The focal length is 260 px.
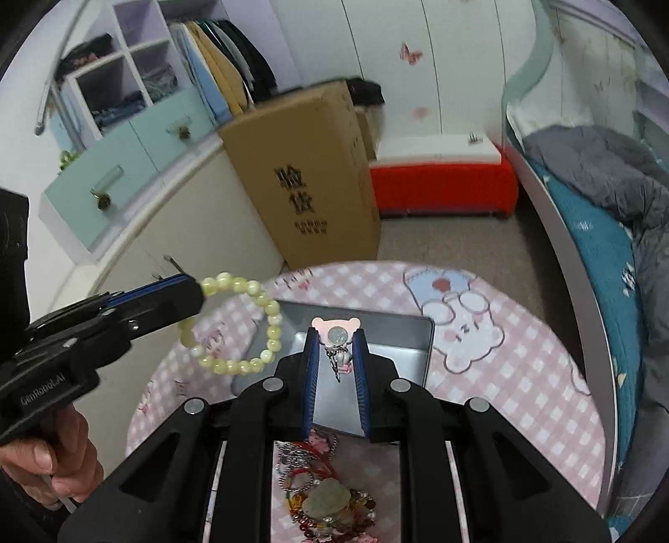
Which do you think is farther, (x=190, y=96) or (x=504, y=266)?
(x=504, y=266)

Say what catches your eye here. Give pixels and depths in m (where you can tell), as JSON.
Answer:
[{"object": "round table", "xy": [522, 376], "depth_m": 0.173}, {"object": "pale yellow bead bracelet", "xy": [234, 323]}, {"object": "open grey tin", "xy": [401, 334], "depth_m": 0.207}]

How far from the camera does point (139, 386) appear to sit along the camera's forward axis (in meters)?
0.545

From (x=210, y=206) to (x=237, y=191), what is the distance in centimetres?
16.3

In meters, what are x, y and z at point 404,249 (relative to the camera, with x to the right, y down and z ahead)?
(0.358, -0.115, 1.272)

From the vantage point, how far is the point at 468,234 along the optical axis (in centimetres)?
120.5

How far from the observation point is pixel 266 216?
42.62 inches

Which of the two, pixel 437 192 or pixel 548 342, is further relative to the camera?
pixel 437 192

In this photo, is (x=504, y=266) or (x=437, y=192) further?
(x=437, y=192)

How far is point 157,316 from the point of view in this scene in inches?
3.74

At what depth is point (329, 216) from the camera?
40.14 inches

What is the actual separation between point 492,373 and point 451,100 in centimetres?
143.0

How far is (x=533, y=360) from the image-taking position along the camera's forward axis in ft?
0.579

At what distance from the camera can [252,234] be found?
1.074 meters

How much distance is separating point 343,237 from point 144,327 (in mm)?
1027

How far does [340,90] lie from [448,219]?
0.890 m

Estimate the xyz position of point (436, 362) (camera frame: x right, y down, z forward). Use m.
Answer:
(0.095, 0.083, 0.214)

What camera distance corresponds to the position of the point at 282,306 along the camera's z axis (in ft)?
0.755
